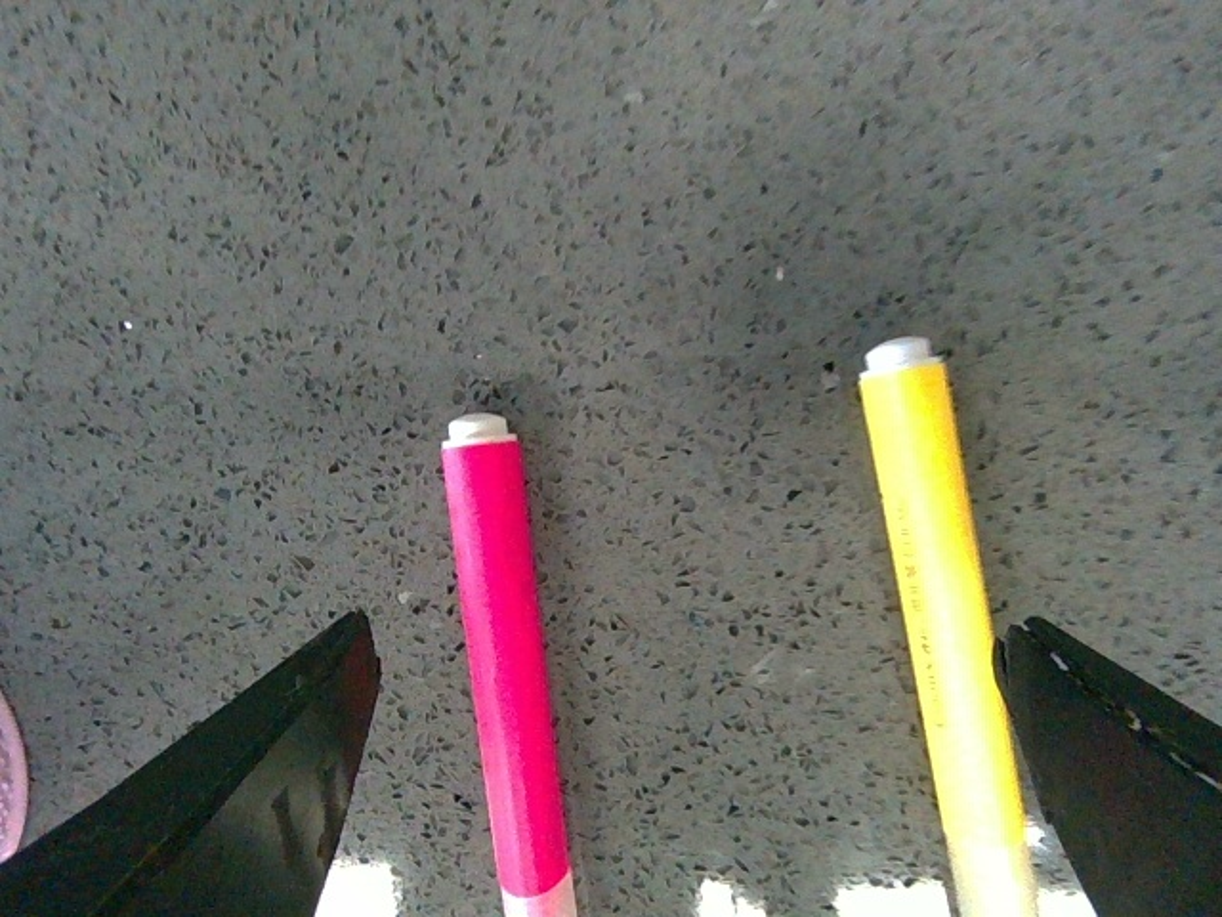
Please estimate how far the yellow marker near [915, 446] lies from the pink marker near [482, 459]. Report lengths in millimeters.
It comes to 81mm.
